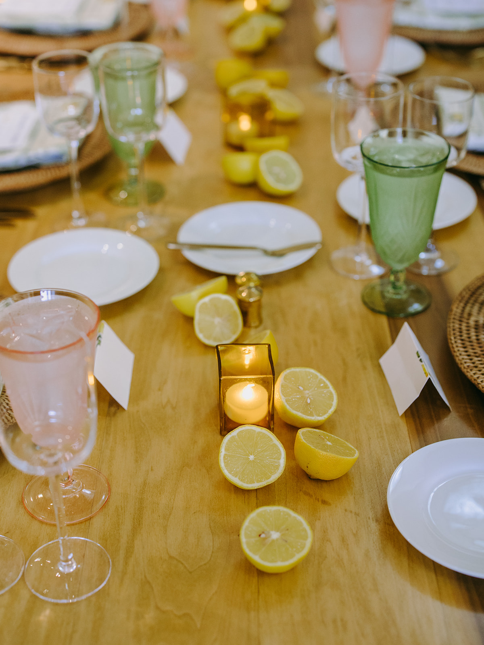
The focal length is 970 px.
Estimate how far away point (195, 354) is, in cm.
95.2
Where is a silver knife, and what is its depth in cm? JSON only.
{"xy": [243, 248], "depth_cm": 106.4}
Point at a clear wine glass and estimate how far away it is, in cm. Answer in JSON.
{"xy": [347, 139], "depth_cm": 104.4}
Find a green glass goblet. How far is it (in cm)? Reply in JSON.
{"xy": [401, 210], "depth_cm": 93.9}
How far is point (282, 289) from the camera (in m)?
1.039
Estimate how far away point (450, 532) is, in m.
0.774
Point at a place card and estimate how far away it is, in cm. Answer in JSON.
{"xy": [408, 369], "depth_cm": 89.8}
